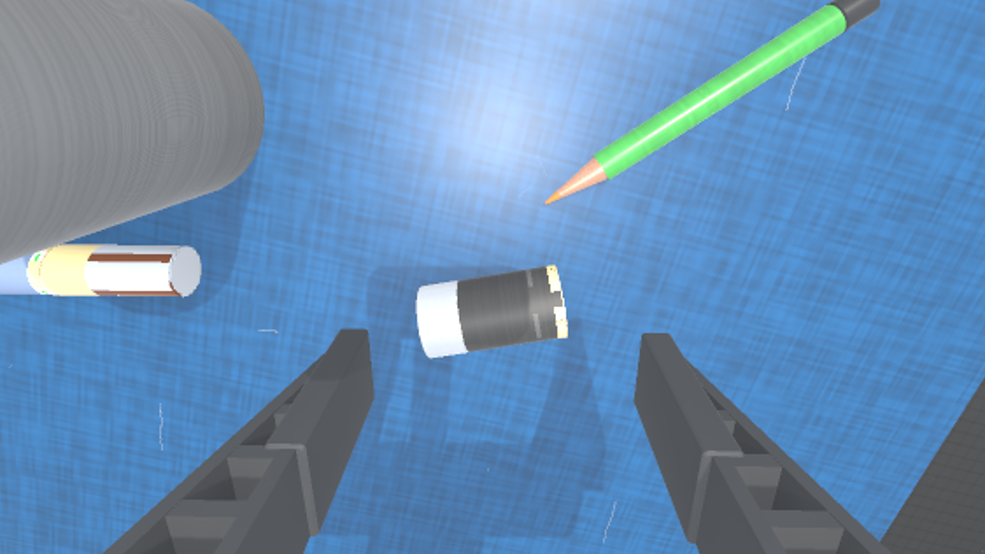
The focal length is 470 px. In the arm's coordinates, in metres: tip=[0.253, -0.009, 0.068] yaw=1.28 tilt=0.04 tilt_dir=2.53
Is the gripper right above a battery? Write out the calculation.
Battery: at (491, 312)
Where the gripper would land: (503, 283)
Error right in the picture ≈ -0.004 m
Error up in the picture ≈ -0.008 m
Picture right, in the arm's axes = (cos(yaw), sin(yaw)) = (cos(1.28), sin(1.28)) = (0.287, 0.958)
Picture up, in the arm's axes = (-sin(yaw), cos(yaw)) = (-0.958, 0.287)
Move = error right · picture right + error up · picture up = -0.004 · (0.287, 0.958) + (-0.008) · (-0.958, 0.287) = (0.007, -0.006) m
Target = tip + move = (0.253, -0.009) + (0.007, -0.006) = (0.260, -0.015) m
Distance to move = √(0.007² + (-0.006)²) = 0.009 m
Lined up (within 0.02 m)? 0.009 < 0.02, so yes
